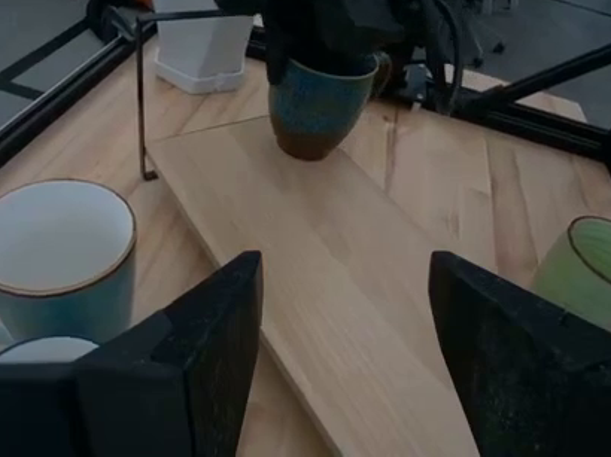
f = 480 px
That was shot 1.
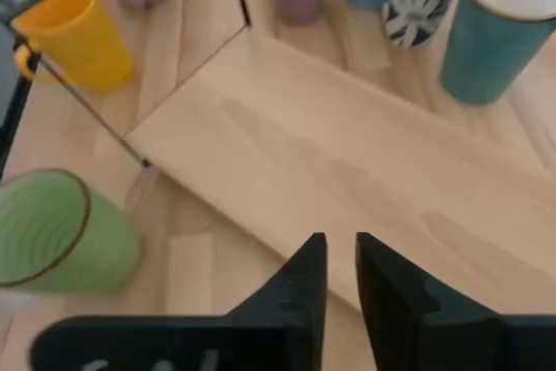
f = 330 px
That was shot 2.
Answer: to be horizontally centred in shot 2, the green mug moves right.
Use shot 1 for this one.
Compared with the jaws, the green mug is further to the right in the image.
